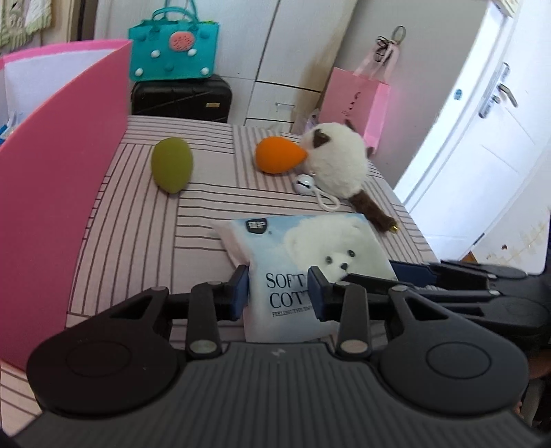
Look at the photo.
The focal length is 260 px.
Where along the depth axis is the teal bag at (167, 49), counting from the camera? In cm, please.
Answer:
Looks like 61.4 centimeters.
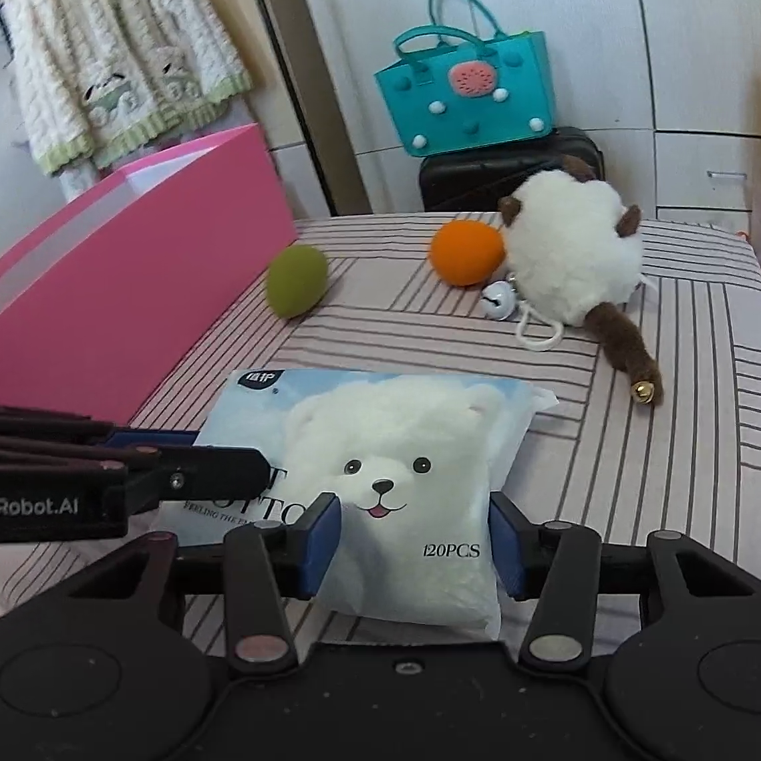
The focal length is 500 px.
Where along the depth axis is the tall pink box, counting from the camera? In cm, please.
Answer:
Looks like 24.0 centimeters.
